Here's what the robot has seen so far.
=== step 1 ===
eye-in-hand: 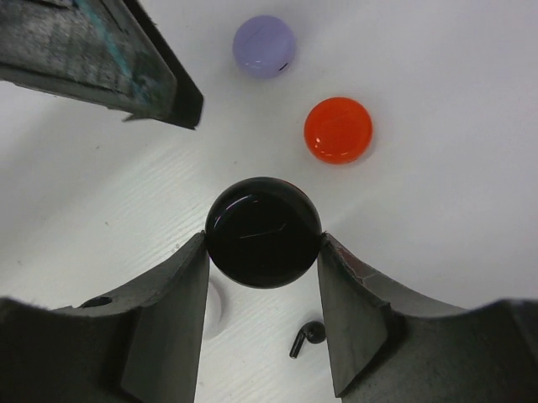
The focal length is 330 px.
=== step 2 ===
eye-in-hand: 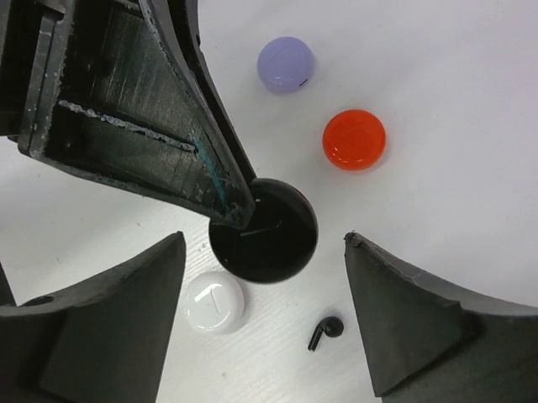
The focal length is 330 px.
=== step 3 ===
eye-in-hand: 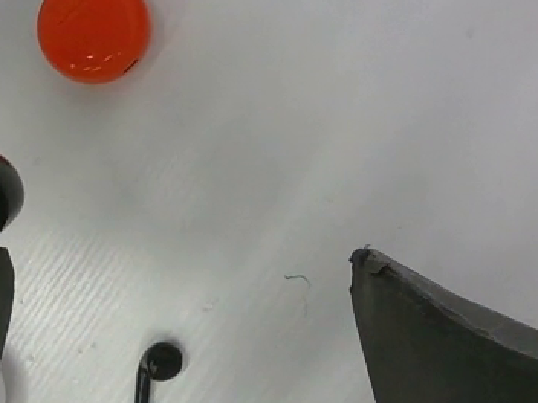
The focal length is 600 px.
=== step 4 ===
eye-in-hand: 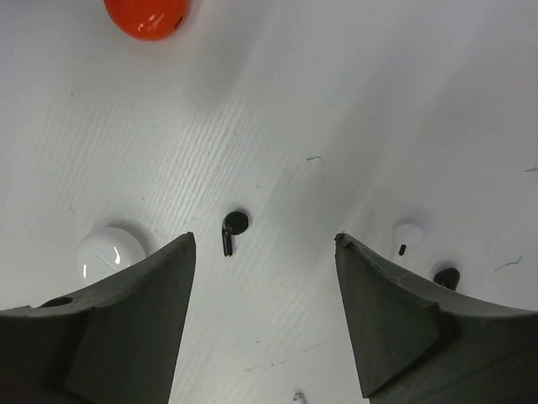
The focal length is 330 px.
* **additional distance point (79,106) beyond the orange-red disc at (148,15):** 0.04 m
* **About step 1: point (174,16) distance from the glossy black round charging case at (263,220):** 0.25 m
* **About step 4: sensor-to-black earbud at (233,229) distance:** 0.21 m
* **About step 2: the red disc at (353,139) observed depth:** 0.25 m
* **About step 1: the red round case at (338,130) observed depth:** 0.23 m
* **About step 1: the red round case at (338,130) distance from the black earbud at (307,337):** 0.15 m
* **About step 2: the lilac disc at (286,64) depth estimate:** 0.28 m
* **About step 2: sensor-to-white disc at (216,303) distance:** 0.25 m
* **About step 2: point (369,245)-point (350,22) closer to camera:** point (369,245)
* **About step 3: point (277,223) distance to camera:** 0.25 m
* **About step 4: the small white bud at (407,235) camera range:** 0.20 m
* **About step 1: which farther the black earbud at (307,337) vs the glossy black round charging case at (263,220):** the black earbud
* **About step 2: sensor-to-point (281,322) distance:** 0.26 m
